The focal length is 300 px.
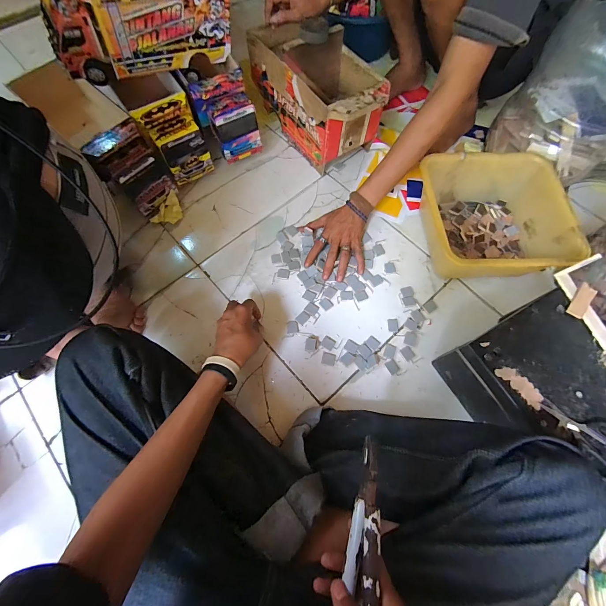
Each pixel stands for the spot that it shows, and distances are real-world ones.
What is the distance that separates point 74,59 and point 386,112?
71.5 cm

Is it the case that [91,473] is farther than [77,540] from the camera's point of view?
Yes

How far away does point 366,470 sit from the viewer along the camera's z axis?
0.345 m

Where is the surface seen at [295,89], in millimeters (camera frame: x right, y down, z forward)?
(-16, -469, 664)

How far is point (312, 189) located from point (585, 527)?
720 millimetres

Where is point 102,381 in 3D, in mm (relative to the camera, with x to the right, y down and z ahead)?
(-252, 98, 380)

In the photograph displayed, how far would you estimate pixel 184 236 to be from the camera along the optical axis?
699 mm

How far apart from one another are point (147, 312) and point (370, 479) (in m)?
0.514

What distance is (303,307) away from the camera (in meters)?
0.625

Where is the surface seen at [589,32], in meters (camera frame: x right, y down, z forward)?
(0.484, -0.457, 0.510)

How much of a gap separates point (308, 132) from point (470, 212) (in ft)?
1.393

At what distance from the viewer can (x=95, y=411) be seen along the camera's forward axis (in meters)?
0.374

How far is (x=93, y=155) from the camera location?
22.17 inches

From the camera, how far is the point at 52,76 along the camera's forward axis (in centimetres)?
64.0

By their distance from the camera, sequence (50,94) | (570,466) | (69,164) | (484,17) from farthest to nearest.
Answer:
(50,94)
(484,17)
(69,164)
(570,466)

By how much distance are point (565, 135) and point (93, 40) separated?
0.918m

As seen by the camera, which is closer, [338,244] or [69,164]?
[69,164]

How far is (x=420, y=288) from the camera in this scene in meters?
0.646

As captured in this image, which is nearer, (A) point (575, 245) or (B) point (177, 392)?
(B) point (177, 392)

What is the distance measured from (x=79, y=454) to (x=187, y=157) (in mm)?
599

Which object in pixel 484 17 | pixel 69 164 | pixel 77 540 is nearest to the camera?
pixel 77 540

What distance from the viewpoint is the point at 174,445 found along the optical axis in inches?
13.88

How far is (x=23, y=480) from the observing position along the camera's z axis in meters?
0.505
